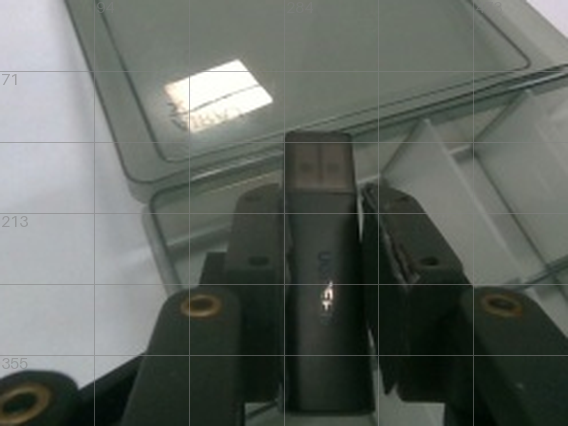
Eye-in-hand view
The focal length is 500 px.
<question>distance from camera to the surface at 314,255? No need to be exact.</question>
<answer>97 millimeters</answer>
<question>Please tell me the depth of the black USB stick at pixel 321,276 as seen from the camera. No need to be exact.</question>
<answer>95 millimeters</answer>
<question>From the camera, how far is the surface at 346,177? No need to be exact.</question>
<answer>112 millimeters</answer>
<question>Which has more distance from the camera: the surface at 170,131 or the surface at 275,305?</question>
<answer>the surface at 170,131</answer>
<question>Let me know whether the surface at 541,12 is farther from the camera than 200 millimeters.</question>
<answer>yes</answer>
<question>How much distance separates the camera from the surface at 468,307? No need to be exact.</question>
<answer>70 millimeters</answer>
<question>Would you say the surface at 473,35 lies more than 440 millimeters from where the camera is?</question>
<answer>no</answer>
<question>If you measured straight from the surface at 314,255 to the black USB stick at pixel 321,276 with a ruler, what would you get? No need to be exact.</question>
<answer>5 millimeters</answer>
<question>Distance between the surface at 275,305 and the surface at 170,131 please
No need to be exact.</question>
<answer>136 millimeters</answer>
